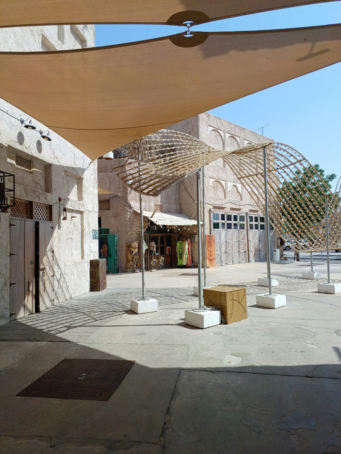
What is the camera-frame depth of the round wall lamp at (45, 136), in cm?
626.2
